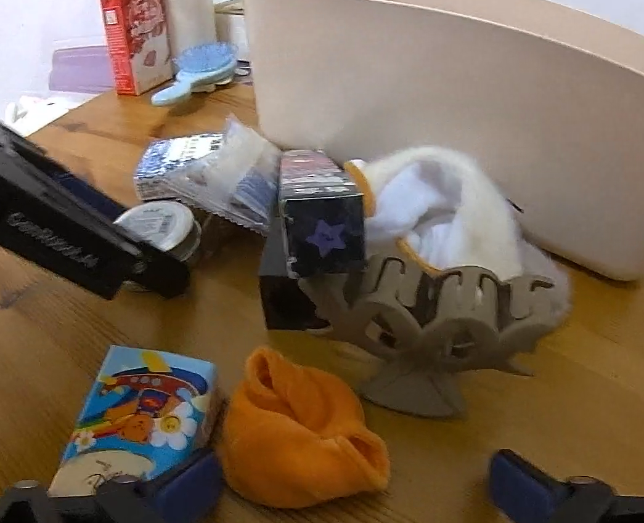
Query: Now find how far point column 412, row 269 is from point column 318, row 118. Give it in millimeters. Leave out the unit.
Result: 143
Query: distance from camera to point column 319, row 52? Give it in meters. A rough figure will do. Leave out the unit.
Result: 0.23
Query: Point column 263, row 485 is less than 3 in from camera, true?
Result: no
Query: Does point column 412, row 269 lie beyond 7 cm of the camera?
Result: yes
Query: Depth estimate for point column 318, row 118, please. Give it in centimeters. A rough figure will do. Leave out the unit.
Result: 26
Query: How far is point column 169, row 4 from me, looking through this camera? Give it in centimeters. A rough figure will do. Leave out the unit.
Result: 41
